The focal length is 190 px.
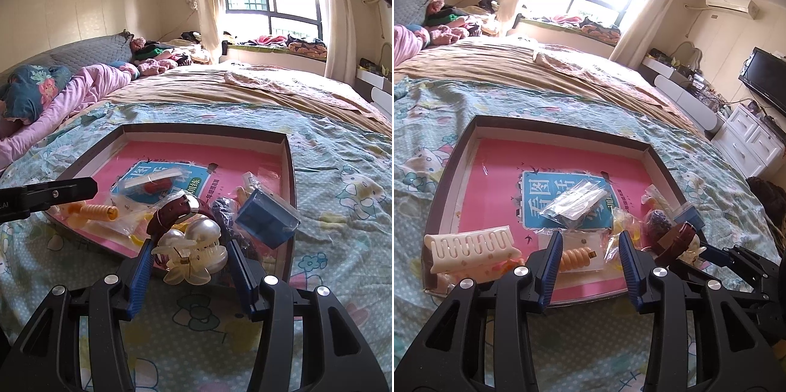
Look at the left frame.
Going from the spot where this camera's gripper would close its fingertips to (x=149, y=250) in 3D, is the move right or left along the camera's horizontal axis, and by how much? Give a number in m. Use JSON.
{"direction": "left", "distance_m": 0.025}

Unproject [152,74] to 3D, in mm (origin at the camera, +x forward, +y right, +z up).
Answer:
(1230, -342, 980)

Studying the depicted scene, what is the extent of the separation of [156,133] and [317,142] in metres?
0.299

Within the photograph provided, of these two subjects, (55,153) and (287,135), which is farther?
(55,153)

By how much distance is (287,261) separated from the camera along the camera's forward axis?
0.116 meters

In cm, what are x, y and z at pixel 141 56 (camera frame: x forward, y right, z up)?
(158.6, -59.8, 157.5)

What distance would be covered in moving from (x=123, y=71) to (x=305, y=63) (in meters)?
2.297

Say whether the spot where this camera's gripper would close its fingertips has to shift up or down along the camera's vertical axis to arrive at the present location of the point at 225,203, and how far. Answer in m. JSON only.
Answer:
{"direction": "up", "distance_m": 0.032}

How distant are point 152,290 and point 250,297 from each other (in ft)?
0.324

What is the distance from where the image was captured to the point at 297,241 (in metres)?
0.160

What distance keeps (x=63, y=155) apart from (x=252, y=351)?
514 millimetres

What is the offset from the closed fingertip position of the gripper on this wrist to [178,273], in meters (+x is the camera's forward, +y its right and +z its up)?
(-0.023, -0.008, -0.008)

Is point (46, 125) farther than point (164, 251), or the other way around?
point (46, 125)

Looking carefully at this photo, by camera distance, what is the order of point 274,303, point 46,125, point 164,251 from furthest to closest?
point 46,125
point 164,251
point 274,303

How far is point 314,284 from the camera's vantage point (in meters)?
0.125

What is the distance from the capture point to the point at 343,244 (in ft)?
0.461

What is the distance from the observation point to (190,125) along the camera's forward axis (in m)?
0.287

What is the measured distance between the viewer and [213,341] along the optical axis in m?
0.105

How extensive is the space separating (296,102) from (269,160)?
38.5 centimetres

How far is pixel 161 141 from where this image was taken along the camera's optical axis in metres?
0.322

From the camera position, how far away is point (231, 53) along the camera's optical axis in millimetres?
2055

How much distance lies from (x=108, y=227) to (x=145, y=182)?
0.066 meters

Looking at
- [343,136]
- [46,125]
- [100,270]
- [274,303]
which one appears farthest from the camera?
[46,125]

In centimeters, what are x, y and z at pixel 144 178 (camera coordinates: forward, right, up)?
(21.1, -6.1, 2.1)

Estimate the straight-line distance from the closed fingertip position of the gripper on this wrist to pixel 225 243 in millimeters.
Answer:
28

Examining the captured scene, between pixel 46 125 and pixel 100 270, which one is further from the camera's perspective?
pixel 46 125

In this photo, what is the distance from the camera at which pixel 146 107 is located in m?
0.513
